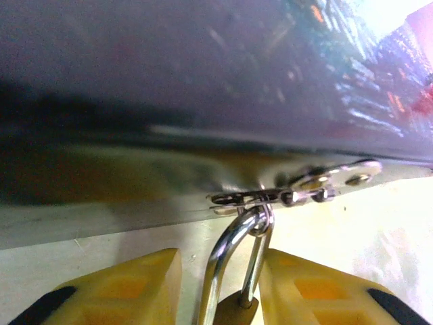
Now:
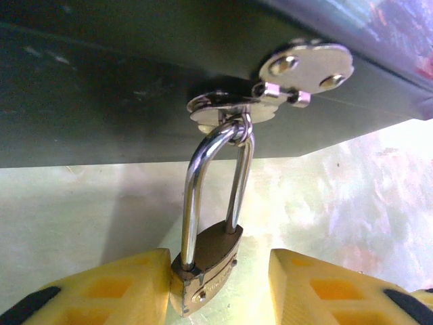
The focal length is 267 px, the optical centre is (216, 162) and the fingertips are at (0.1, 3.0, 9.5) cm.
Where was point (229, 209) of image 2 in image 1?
[245, 284]
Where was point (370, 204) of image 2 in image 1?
[379, 247]
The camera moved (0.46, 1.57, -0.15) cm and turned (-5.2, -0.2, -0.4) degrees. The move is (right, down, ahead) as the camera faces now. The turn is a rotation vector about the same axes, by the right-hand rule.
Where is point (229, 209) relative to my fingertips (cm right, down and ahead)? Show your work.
In image 1: (245, 284)
Lens distortion: small
With the camera's turn undone = (245, 284) rotated by (5.2, 0.2, 0.4) degrees = (244, 256)
Disparity in y = 256 - 209 = 47 px
Pixels from centre = 256 - 162 = 94 px
Depth = (focal length × move down - pixels from centre × move ahead) / disparity = (267 × 1.57 - 94 × (-0.15)) / 47 = (419.19 - (-14.1)) / 47 = 433.29 / 47 = 9.2 cm
Right of the camera = (x - centre x) × depth / focal length = (229 - 216) × 9.2 / 267 = 0.4 cm
Down from the camera = (y - centre y) × depth / focal length = (209 - 162) × 9.2 / 267 = 1.6 cm
Offset = (right, down, depth) - fingertips = (0.4, 1.6, 9.2) - (0.1, 3.0, 9.5) = (0.3, -1.4, -0.3) cm
Between the fingers? maybe
